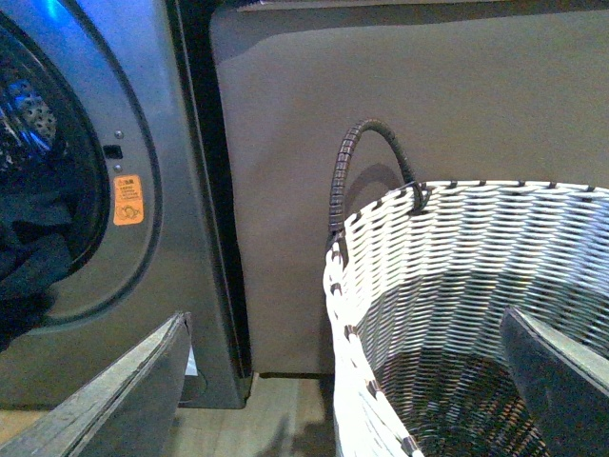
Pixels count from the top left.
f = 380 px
**Question:** I'd like the distance from the camera to the machine at <163, 114>.
a: 537 mm b: 768 mm c: 1098 mm d: 375 mm
**Answer:** d: 375 mm

**Question:** Let me know the depth of the dark handle at <340, 185>.
a: 117 mm b: 188 mm c: 302 mm
**Answer:** c: 302 mm

**Question:** Could you check if pixel <414, 243> is closer to the camera than 930 mm?
a: No b: Yes
**Answer:** b: Yes

